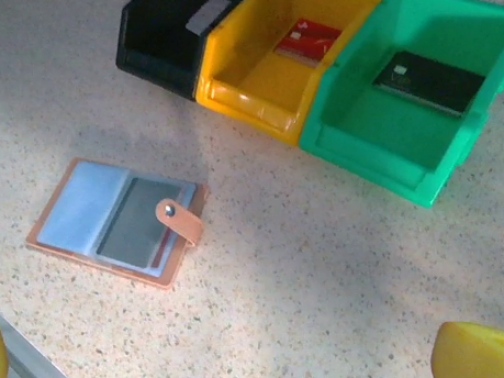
Q: If the red card seen at [309, 41] is to end up where the black card seen at [427, 81] is now, must it go right or left in the camera view? Return JSON.
A: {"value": "right"}
Q: Turn this picture upside down. Is the red card seen at [309, 41] then on the left or right of the black card seen at [427, 81]? Return JSON.
A: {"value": "right"}
Q: Would shoving the card holder seen at [125, 222] leftward bring it closer to the middle of the picture? Return JSON.
A: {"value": "no"}
Q: If someone blew on the card holder seen at [125, 222] from the side facing away from the middle of the photo, which way would it drift in the image, right or left? Return JSON.
A: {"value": "right"}
